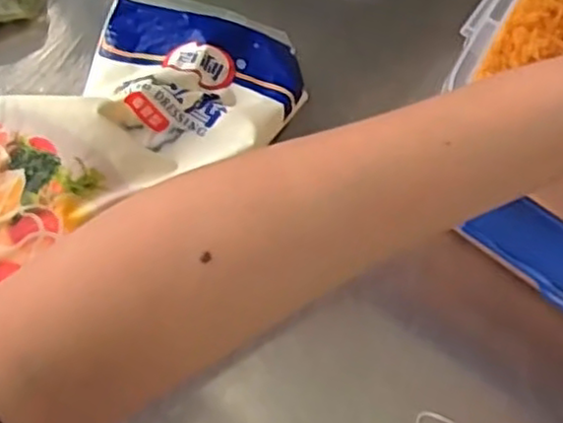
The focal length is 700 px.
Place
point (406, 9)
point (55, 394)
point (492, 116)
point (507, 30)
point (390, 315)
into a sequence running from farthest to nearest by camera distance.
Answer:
1. point (406, 9)
2. point (390, 315)
3. point (507, 30)
4. point (492, 116)
5. point (55, 394)

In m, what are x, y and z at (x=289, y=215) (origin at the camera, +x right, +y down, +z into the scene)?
(0.002, 0.001, 0.233)

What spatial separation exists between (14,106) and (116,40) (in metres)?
0.092

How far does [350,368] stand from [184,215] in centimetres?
17.9

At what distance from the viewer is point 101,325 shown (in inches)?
8.67

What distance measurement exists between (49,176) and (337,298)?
16.4 cm

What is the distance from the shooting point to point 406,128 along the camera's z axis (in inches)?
9.96

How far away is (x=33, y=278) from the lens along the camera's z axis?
22.7 centimetres

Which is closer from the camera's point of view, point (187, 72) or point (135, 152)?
point (135, 152)

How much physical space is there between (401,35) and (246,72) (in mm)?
113

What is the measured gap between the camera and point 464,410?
0.377 metres

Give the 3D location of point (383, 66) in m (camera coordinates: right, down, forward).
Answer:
(0.063, -0.092, 0.446)

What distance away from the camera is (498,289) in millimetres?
398

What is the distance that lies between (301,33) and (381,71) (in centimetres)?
5.5

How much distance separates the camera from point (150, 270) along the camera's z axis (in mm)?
225

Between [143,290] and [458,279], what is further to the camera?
[458,279]

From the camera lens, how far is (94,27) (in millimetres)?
418

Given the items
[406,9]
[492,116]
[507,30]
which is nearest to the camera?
[492,116]

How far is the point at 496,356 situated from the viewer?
1.269ft

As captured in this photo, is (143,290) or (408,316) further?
(408,316)

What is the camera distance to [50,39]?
411 mm

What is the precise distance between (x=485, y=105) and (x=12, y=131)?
0.719ft

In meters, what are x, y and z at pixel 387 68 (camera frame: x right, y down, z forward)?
(0.065, -0.090, 0.445)
